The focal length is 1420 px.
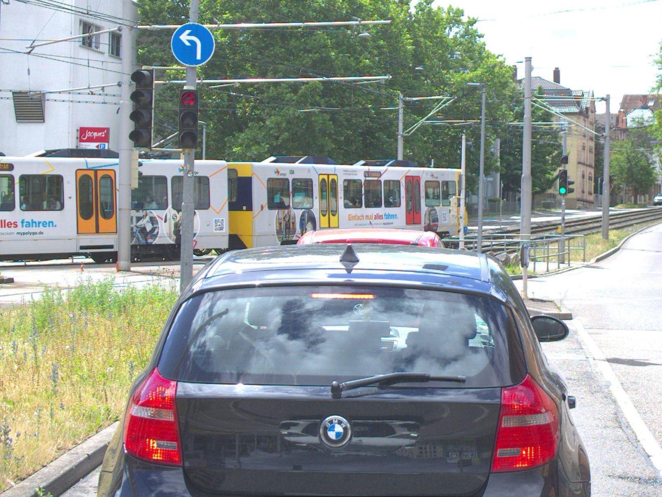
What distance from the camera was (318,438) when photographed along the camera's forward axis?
438 cm

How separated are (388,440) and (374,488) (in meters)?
0.22

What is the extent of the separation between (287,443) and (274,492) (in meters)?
0.16

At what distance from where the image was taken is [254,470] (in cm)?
436

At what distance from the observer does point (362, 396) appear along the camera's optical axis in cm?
436

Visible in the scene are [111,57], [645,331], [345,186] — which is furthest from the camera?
[111,57]

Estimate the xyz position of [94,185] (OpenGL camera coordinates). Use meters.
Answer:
(-7.57, 2.01, -45.44)

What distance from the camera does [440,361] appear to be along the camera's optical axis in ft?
16.0

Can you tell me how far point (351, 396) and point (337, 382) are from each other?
186 millimetres

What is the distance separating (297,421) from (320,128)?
6756 cm

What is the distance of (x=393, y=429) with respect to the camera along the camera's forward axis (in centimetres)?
437

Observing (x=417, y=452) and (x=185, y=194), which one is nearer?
(x=417, y=452)

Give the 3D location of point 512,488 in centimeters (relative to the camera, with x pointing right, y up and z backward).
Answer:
(57, -74, -442)

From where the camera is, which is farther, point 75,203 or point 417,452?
point 75,203

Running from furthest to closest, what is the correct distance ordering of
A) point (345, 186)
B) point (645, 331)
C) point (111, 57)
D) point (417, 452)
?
point (111, 57) > point (345, 186) > point (645, 331) > point (417, 452)

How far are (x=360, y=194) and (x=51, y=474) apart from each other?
47.9 meters

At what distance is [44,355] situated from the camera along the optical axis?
44.3 feet

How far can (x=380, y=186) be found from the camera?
2247 inches

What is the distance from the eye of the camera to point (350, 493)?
14.3ft

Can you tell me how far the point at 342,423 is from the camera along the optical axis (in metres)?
4.41

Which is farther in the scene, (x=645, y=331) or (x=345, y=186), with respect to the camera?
(x=345, y=186)

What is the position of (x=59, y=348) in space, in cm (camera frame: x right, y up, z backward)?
(-269, -99, -1413)

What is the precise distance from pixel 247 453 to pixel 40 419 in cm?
567
